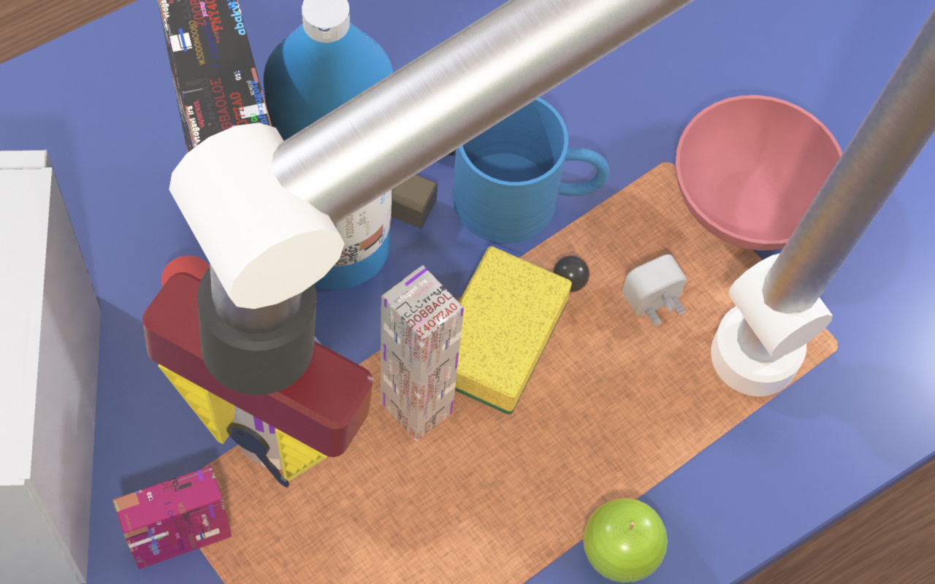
**What's the depth to the block seen at (413, 201) in m?**
1.31 metres

**What's the distance from my viewpoint to the sponge seen at (506, 327) in m?**
1.25 metres

**I'm trying to tell which is farther from the camera, point (354, 280) or the box seen at (419, 351).**
point (354, 280)

**How far from the camera would you say point (871, 138) is in m?**
1.01 metres

**What is the distance between the block seen at (413, 201) and the box seen at (419, 351), measured point to point in m?**
0.23 metres

**What's the depth of point (261, 525) in this frame in m?**
1.21 metres

**does point (353, 348) exceed 0.7 metres in distance from the camera**
yes

